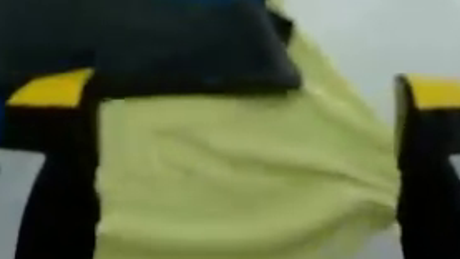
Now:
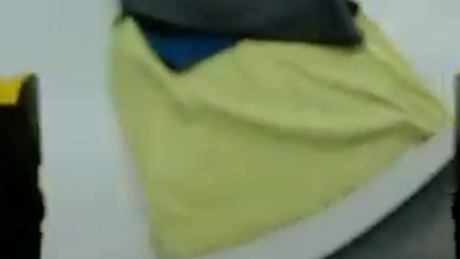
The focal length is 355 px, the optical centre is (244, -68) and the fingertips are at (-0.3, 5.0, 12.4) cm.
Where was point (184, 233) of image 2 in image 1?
out of view
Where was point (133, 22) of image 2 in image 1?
out of view
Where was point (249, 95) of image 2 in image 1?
[113, 195]
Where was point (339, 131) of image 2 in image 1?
[265, 241]
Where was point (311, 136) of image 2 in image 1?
[218, 252]
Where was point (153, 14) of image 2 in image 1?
out of view
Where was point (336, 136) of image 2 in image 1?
[262, 247]
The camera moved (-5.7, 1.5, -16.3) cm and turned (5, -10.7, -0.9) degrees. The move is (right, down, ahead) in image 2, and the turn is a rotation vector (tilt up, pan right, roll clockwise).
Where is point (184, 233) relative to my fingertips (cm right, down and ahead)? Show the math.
Same point in image 1: out of view, so can't triangulate
Estimated depth ≈ 19.5 cm
Right of the camera ≈ -4.6 cm
Down from the camera ≈ 23.2 cm
From the fingertips = (right, down, depth) - fingertips = (-4.6, 23.2, 19.5) - (-0.3, 5.0, 12.4) = (-4.3, 18.2, 7.1) cm
Between the fingers? no
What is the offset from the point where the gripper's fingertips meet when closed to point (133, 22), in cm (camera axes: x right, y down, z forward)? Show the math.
Same point in image 1: out of view, so can't triangulate
Estimated depth ≈ 33.9 cm
Right of the camera ≈ -11.2 cm
Down from the camera ≈ 9.1 cm
From the fingertips = (right, down, depth) - fingertips = (-11.2, 9.1, 33.9) - (-0.3, 5.0, 12.4) = (-10.9, 4.1, 21.5) cm
Between the fingers? no
